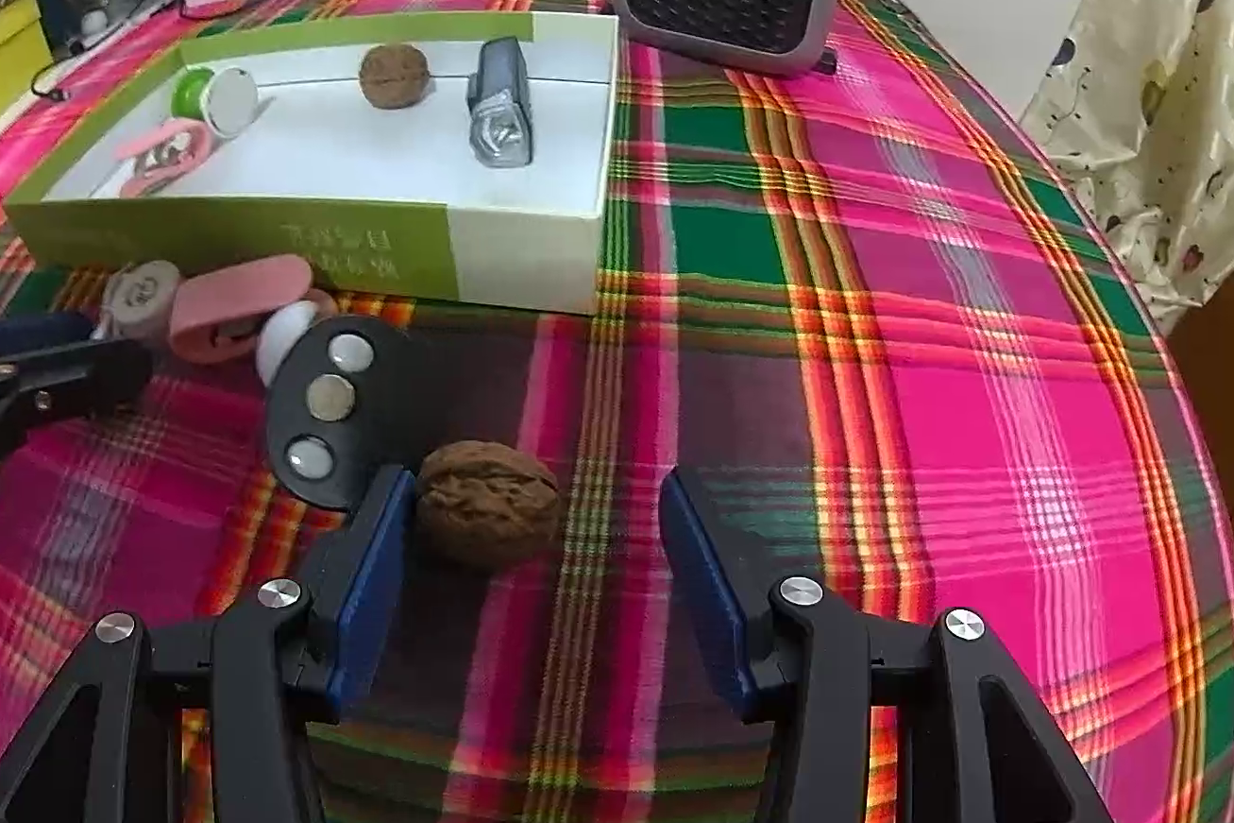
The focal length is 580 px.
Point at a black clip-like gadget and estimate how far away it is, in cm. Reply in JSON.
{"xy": [329, 408], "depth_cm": 11.7}
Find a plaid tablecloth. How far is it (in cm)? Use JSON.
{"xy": [915, 361], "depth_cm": 14.9}
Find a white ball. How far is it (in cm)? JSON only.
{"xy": [282, 337], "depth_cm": 13.1}
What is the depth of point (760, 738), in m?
0.090
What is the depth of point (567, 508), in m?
0.127
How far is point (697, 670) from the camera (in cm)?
10.2
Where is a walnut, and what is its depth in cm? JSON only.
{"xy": [489, 503], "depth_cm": 10.5}
